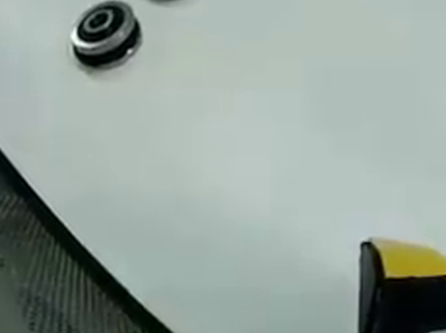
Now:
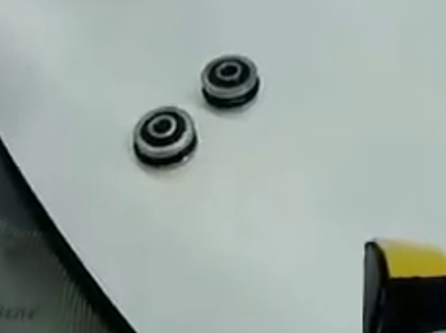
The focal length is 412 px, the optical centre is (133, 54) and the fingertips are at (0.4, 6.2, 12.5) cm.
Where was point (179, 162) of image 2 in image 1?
[121, 57]
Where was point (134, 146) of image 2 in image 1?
[72, 47]
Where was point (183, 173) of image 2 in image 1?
[125, 69]
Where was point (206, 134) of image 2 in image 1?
[148, 23]
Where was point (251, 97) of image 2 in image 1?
out of view
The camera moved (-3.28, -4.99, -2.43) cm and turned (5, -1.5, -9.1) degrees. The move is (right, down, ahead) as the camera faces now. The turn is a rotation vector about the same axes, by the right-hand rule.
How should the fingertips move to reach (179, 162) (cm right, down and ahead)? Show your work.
Same point in image 1: (121, 57)
Lens distortion: small
Corrected for the turn = (121, 57) rotated by (-5, 1.5, 9.1) degrees = (129, 92)
Shift in y = 92 − 162 = -70 px
Pixels from centre = 92 − 54 = 38 px
Depth = (focal length × move down − pixels from centre × move ahead) / shift = (412 × (-4.99) − 38 × (-2.43)) / (-70) = (-2055.88 − (-92.34)) / (-70) = -1963.54 / (-70) = 28.1 cm
Right of the camera ≈ 3.2 cm
Down from the camera ≈ 7.6 cm
From the fingertips = (right, down, depth) − fingertips = (3.2, 7.6, 28.1) − (0.4, 6.2, 12.5) = (2.8, 1.4, 15.6) cm
Would the fingertips close on that exact spot? no
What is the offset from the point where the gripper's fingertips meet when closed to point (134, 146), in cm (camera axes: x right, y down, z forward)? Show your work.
Same point in image 1: (72, 47)
Lens distortion: small
Corrected for the turn = (72, 47) rotated by (-5, 1.5, 9.1) degrees = (82, 74)
Shift in y = 74 − 146 = -72 px
Pixels from centre = 74 − 54 = 20 px
Depth = (focal length × move down − pixels from centre × move ahead) / shift = (412 × (-4.99) − 20 × (-2.43)) / (-72) = (-2055.88 − (-48.6)) / (-72) = -2007.28 / (-72) = 27.9 cm
Right of the camera = (x − centre x) × depth / focal length = (134 − 133) × 27.9 / 412 = 0.1 cm
Down from the camera = (y − centre y) × depth / focal length = (146 − 54) × 27.9 / 412 = 6.2 cm
From the fingertips = (right, down, depth) − fingertips = (0.1, 6.2, 27.9) − (0.4, 6.2, 12.5) = (-0.3, 0.0, 15.4) cm
Would the fingertips close on that exact spot? no
